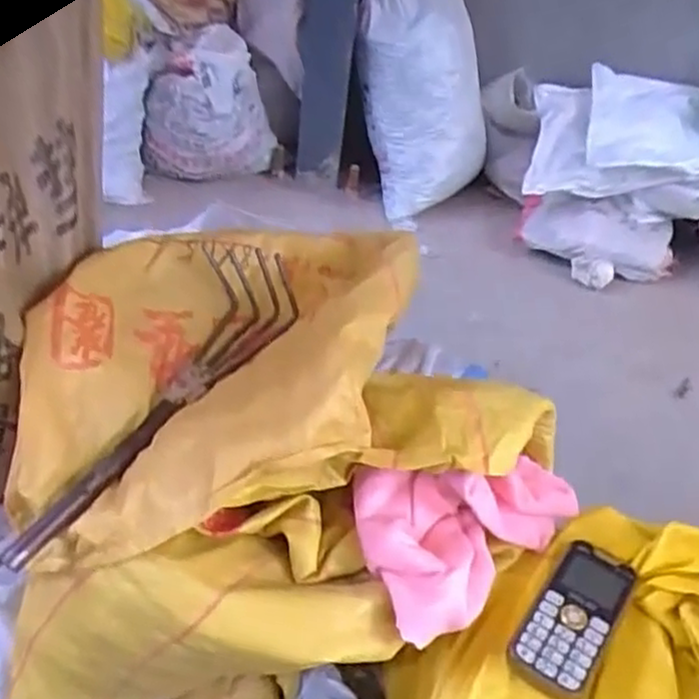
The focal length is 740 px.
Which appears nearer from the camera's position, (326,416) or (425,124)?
(326,416)

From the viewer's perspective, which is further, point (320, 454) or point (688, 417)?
point (688, 417)

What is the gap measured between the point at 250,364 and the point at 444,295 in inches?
48.53

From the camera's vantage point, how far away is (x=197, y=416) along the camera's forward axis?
21.99 inches

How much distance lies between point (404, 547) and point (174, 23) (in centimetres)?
153.9

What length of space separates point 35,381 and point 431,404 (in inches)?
11.80

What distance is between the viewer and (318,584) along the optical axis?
549 mm

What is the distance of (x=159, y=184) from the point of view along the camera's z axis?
1954mm

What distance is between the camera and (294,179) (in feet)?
6.593

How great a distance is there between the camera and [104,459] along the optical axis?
1.865 feet

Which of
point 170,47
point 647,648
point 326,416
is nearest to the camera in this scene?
point 326,416

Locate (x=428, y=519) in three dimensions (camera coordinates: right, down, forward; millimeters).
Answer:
(62, 133, 583)

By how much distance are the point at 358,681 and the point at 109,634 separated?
8.06 inches

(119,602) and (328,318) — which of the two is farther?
(328,318)

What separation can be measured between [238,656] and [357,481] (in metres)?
0.150

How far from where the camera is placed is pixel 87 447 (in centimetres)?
56.5

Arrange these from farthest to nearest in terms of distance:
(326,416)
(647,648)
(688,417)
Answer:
(688,417), (647,648), (326,416)

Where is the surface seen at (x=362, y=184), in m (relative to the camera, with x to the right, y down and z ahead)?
(0.033, -0.437, 1.977)

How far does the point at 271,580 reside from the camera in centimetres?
54.3

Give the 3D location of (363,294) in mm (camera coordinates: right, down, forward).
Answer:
(11, -44, 598)

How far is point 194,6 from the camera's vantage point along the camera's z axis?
170.3 cm

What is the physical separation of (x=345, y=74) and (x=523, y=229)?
0.601 meters

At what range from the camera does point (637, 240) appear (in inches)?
75.45
